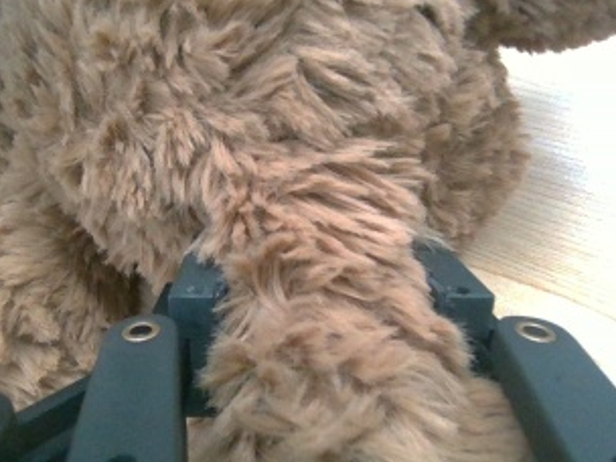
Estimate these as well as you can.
the point at (47, 27) z distance from camera - 3.3 inches
the bear at (250, 142) z distance from camera - 3.2 inches
spatial distance the point at (260, 165) to the bear at (250, 142) - 0.2 inches
distance camera to the point at (260, 165) - 3.1 inches
farther from viewpoint the point at (75, 177) vs the point at (505, 161) - The point at (505, 161)
the point at (493, 383) depth estimate - 2.8 inches
direct distance the point at (493, 383)–the point at (505, 161) - 2.7 inches
the point at (566, 21) depth - 4.0 inches
